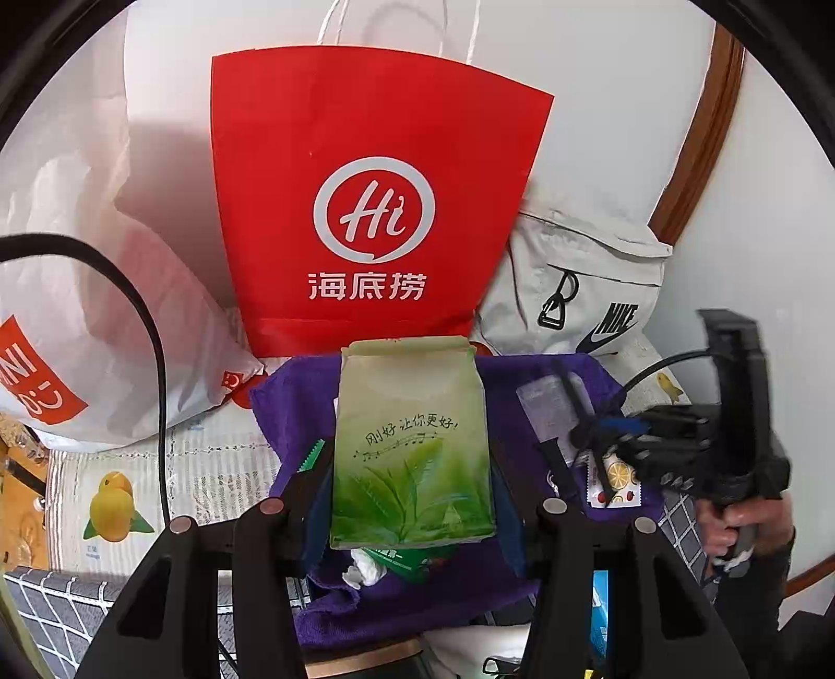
(1) The fruit-print cloth at (157, 496) and the grey Nike bag at (585, 293): which of them is farther from the lens?
Solution: Looks like the grey Nike bag.
(2) How far should the jaws open to grab the green tissue pack at (413, 444)?
Solution: Looks like 5.1 cm.
(3) How far away does the green tissue pack at (413, 444) sit from the point where this was shot?
Solution: Roughly 10.2 cm.
(4) How far into the scene is the purple towel at (303, 408), counting from the camera?
Solution: It's about 24.5 cm away.
(5) What's the camera depth reading for the red paper bag at (376, 199)?
Solution: About 19.7 cm from the camera.
